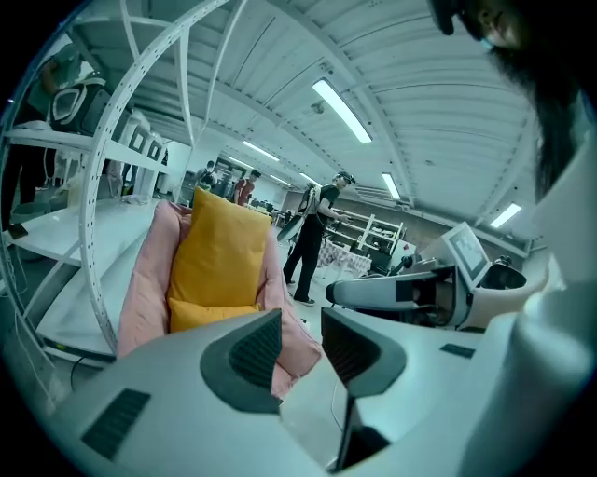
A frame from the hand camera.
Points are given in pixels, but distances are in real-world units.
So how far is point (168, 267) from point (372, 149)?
approximately 343 cm
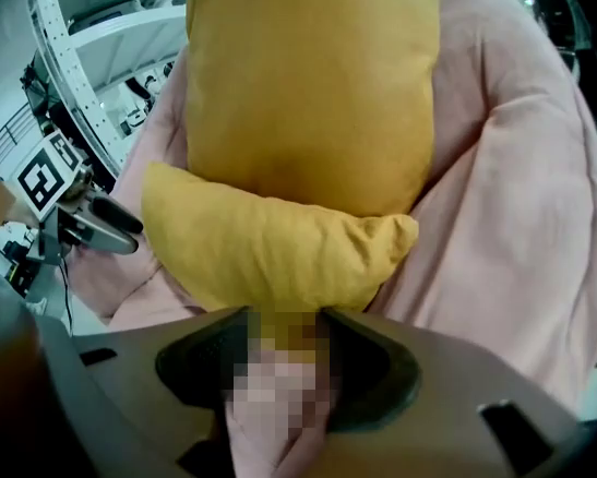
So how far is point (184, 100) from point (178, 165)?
approximately 14 cm
